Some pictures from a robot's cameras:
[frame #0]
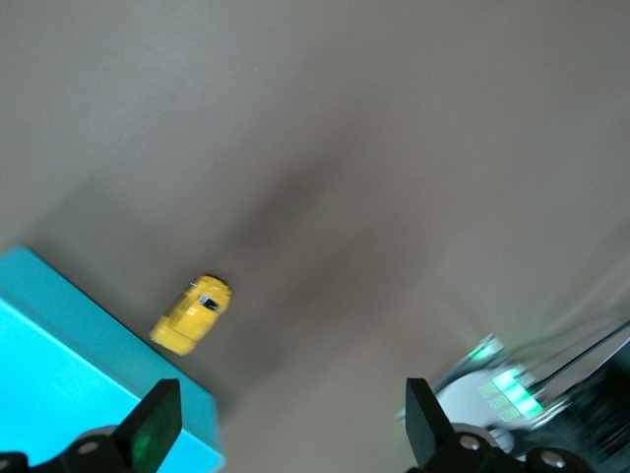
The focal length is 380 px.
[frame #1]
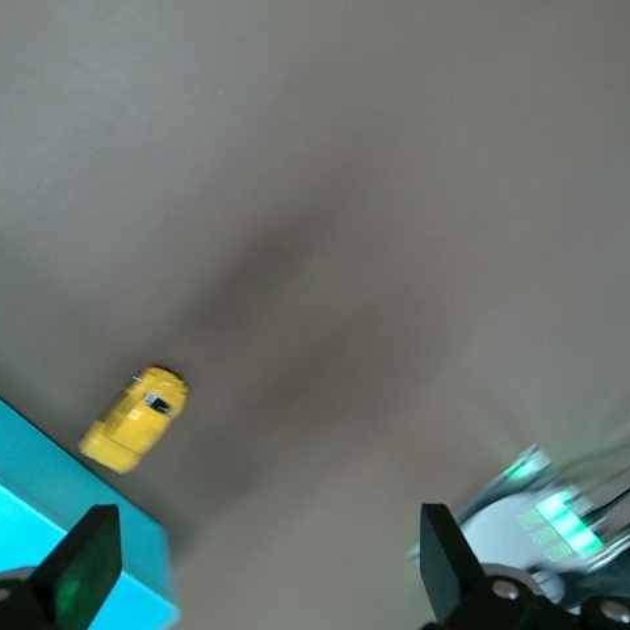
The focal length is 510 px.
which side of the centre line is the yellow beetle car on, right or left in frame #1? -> left
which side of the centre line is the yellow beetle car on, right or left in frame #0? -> left
